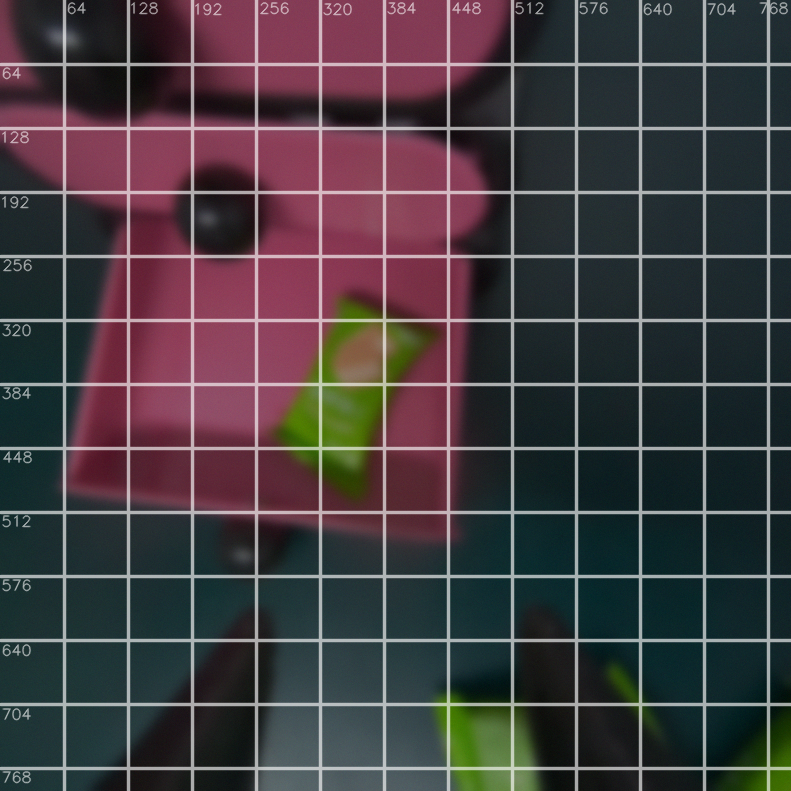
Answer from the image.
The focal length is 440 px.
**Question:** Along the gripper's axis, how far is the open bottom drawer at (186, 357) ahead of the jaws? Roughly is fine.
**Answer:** approximately 16 centimetres

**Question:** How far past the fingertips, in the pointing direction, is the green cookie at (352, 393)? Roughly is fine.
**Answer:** approximately 13 centimetres

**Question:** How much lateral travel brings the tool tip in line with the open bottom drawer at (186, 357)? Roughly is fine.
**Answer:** 11 centimetres to the left

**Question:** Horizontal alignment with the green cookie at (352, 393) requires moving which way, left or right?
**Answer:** left

